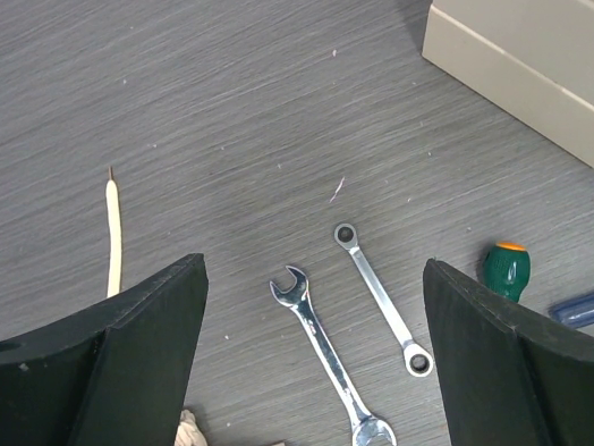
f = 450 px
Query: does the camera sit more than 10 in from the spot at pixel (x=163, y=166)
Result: yes
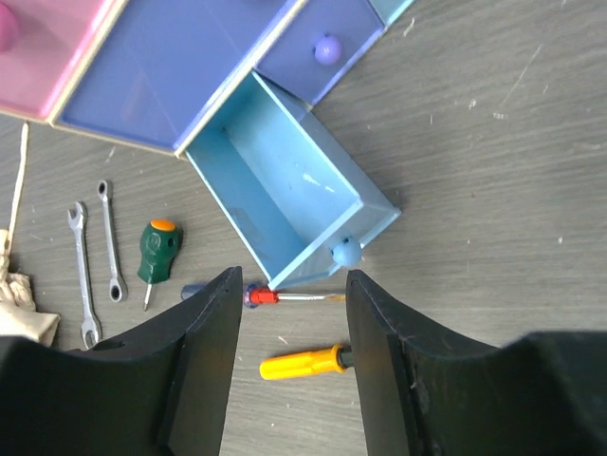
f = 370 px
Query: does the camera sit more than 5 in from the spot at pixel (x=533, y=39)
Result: yes
